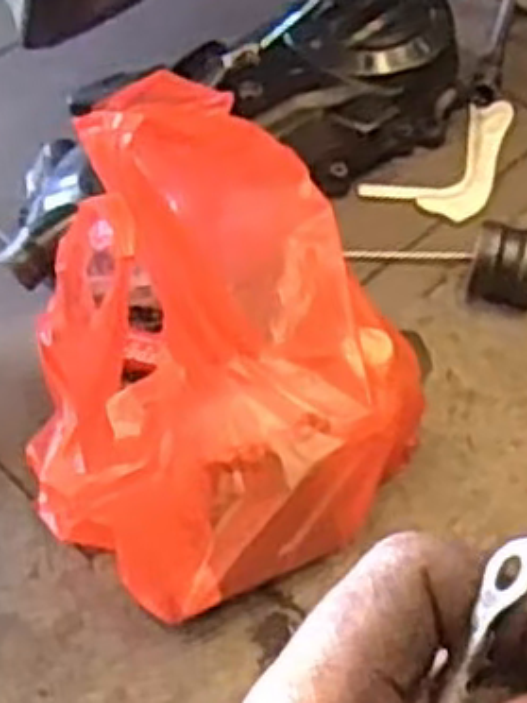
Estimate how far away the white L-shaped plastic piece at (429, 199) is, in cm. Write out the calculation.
Edge pixels: (366, 198), (506, 100)
Actual span: about 13.7 cm
Span in pixels = sqrt((506 - 366)^2 + (198 - 100)^2) = 171 px
Focal length: about 1240 px
Distance from the camera = focal length * actual span / span in pixels = 1240 * 13.7 / 171 = 99.3 cm
